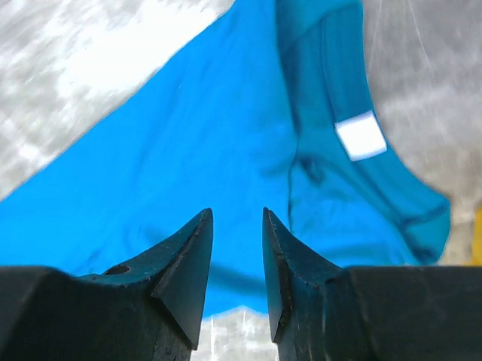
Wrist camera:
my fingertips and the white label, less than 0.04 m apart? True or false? False
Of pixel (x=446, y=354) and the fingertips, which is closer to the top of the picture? The fingertips
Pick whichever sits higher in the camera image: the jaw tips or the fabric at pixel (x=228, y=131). The fabric at pixel (x=228, y=131)
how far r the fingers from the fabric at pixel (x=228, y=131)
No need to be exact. Approximately 0.07 m
